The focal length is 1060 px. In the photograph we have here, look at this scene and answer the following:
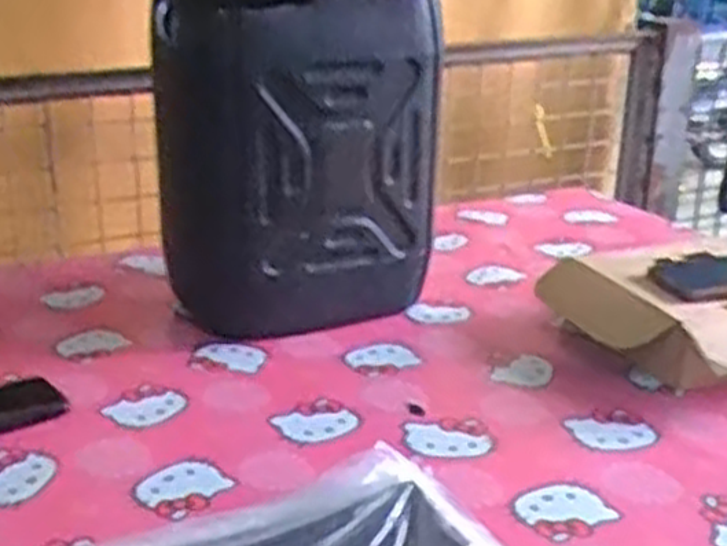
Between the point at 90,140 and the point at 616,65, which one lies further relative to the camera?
the point at 616,65

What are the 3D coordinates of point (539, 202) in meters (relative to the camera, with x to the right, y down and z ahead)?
(0.281, -0.112, 1.709)

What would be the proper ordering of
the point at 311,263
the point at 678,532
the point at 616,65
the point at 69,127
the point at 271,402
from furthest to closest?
the point at 616,65, the point at 69,127, the point at 311,263, the point at 271,402, the point at 678,532

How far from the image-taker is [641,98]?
1.854 metres

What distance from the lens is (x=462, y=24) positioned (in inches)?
77.50

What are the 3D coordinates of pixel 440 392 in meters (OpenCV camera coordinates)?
(0.077, 0.120, 1.068)

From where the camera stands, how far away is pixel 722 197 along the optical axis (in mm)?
2030

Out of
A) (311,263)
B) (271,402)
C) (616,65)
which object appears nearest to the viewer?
(271,402)

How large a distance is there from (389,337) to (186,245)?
0.863 feet

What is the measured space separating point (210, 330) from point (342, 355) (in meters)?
0.199

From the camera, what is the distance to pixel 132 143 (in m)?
1.501

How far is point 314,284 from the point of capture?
1179mm

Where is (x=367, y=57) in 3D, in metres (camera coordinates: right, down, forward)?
(0.004, -0.226, 1.119)

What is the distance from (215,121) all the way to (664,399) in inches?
21.73

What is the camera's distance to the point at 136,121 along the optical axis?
1.497m

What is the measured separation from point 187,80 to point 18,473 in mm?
477

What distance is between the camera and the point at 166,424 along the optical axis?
0.997m

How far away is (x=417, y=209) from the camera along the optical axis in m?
1.198

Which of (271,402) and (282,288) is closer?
(271,402)

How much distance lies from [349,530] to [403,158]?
509 millimetres

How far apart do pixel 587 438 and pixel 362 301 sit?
1.107ft

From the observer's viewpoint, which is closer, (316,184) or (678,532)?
(678,532)

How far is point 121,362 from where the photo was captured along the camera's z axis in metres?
1.110
